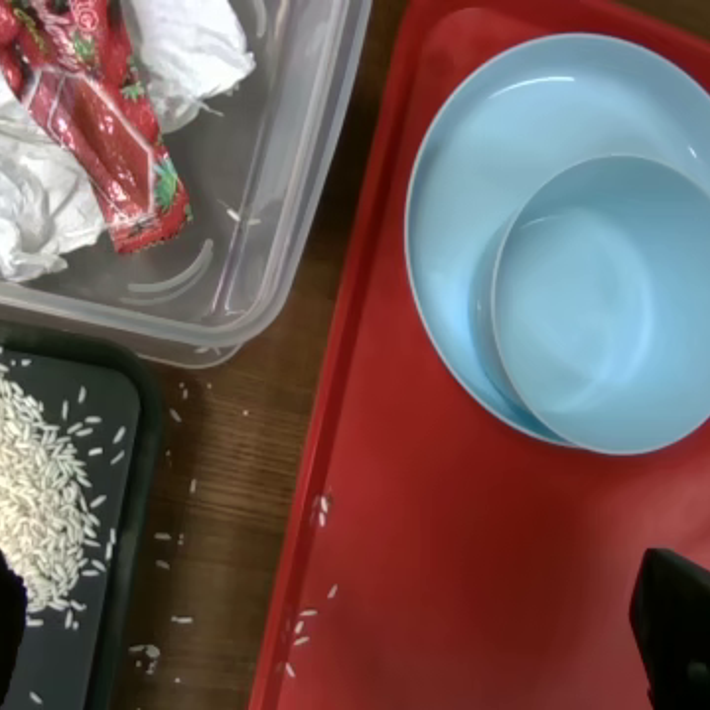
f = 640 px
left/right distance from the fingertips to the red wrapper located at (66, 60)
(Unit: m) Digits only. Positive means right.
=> -0.094
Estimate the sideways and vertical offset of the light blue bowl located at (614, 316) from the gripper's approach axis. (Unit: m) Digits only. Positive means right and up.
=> (+0.137, -0.045)
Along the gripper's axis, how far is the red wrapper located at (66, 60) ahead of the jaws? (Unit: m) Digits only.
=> 0.182
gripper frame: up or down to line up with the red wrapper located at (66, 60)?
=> up
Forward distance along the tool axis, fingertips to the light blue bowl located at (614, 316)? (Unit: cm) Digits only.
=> 21.2
